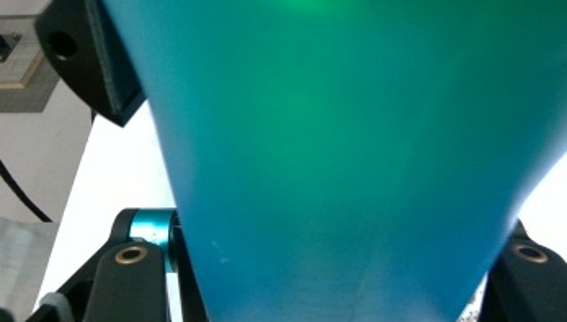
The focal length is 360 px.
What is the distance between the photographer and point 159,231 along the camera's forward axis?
0.275 ft

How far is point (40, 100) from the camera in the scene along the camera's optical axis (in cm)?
131.7

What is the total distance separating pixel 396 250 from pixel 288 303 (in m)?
0.02

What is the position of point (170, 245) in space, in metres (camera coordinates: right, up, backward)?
(-0.027, -0.020, -0.083)

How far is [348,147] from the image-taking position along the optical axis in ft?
0.14

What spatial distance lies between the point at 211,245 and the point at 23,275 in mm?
354

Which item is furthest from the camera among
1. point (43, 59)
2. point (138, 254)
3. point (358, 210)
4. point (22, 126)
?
point (43, 59)

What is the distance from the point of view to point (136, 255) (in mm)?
72

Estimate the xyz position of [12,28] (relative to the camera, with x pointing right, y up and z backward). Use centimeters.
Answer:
(-123.7, 60.4, -157.2)

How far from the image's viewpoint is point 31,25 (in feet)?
5.19

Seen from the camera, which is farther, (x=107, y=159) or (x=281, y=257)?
(x=107, y=159)

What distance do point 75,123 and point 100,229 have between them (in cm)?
121.8

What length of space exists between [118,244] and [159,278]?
2.3 cm

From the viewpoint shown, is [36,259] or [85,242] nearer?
[85,242]

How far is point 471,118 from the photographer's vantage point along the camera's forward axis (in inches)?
1.67

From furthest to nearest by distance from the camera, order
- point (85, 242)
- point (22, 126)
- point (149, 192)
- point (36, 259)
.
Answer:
1. point (22, 126)
2. point (36, 259)
3. point (149, 192)
4. point (85, 242)

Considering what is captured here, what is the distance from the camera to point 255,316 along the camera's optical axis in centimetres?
7.0

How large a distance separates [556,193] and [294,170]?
258mm

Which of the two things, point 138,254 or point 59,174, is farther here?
point 59,174

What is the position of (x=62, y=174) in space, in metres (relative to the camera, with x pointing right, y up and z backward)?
(-0.709, -0.042, -1.108)

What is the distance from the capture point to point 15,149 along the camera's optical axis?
117.1 centimetres

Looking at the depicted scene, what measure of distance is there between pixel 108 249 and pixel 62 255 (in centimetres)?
16.7

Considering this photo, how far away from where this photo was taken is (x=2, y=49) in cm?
143.9
